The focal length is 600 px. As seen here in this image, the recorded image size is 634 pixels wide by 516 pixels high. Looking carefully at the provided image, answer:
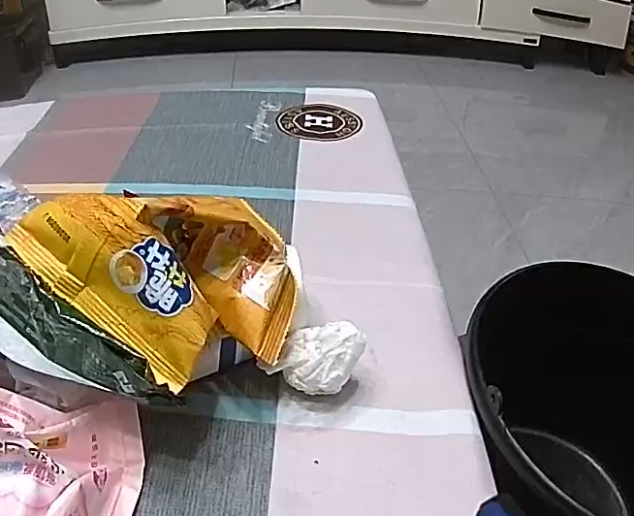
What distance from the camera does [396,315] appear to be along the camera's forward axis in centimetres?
37.3

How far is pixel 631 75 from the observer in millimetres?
2149

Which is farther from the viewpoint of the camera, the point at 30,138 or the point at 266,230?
the point at 30,138

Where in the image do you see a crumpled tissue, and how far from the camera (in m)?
[322, 358], 0.301 m

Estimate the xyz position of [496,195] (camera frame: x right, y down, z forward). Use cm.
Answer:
(40.8, -14.7, 131.2)

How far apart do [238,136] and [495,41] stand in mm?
1706

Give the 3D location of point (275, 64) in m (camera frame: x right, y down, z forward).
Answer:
(-0.118, -0.626, 1.861)

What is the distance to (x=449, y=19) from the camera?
6.207ft

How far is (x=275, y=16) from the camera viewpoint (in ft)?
6.072

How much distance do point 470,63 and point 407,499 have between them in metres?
1.957

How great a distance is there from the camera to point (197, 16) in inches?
71.72

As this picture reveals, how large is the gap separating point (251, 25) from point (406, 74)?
0.522m

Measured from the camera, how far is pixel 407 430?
1.000ft

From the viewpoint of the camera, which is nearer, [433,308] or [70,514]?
[70,514]

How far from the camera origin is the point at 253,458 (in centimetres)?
28.6

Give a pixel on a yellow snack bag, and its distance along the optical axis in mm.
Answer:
(140, 278), 246 mm

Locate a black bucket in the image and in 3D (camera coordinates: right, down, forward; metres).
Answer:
[619,404], at (0.249, 0.109, 0.430)

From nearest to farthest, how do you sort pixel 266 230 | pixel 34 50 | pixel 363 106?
pixel 266 230 < pixel 363 106 < pixel 34 50

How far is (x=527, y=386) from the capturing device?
45.8cm

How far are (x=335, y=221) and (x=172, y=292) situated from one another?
21.7cm
